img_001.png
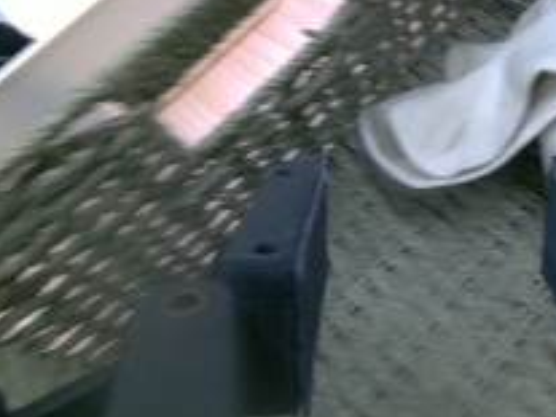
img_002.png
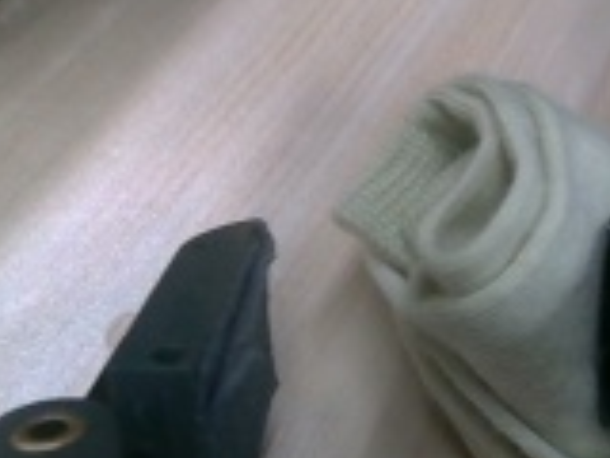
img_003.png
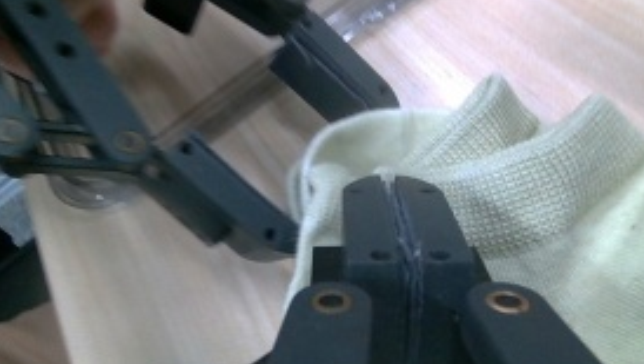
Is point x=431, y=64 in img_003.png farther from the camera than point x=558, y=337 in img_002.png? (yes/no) Yes
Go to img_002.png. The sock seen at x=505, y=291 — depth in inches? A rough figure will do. Approximately 3 inches
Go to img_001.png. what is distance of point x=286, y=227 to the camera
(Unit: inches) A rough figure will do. Approximately 3 inches
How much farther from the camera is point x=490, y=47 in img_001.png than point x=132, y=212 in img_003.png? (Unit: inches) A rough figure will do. 2 inches
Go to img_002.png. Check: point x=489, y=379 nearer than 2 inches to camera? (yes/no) No
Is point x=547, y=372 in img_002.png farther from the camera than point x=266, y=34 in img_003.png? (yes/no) No
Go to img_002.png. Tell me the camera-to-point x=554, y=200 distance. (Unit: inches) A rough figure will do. Approximately 3 inches
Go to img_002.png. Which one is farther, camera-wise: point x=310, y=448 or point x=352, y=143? Point x=352, y=143
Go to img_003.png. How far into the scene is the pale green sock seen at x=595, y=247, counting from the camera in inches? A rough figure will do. Approximately 3 inches
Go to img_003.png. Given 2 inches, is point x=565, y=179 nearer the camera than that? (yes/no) No
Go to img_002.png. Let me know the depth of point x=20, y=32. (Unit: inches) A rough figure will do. Approximately 5 inches
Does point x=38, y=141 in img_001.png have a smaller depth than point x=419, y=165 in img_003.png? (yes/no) No
